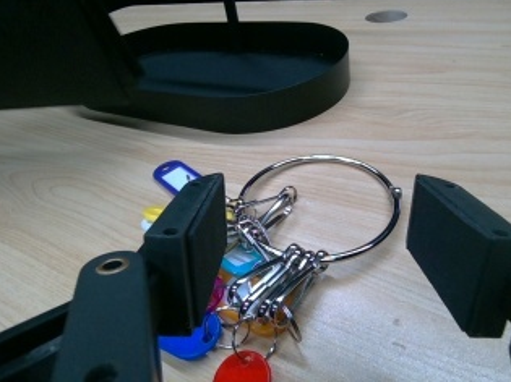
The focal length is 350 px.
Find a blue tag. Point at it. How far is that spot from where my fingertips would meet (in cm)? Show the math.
Where the fingertips would meet: at (317, 214), depth ≈ 11.2 cm
Blue tag: at (188, 347), depth ≈ 13.4 cm
Forward = object depth − fingertip depth = 13.4 − 11.2 = 2.2 cm
Right of the fingertips ≈ -4.7 cm
Down from the fingertips ≈ 5.2 cm
Total distance = √(forward² + right² + down²) = √(2.2² + (-4.7)² + 5.2²) = 7.3 cm
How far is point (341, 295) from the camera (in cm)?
14.9
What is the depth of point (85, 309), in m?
0.06
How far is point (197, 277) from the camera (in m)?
0.08
